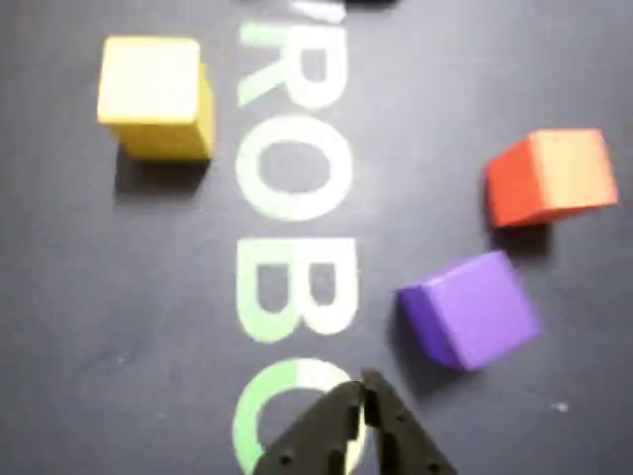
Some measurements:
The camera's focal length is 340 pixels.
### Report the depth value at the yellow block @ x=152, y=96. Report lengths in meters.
approximately 0.086 m

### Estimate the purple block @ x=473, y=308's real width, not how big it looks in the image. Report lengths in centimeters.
approximately 3.6 cm

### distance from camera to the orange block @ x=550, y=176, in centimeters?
approximately 10.5 cm

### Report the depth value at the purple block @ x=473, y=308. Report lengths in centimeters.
approximately 9.6 cm

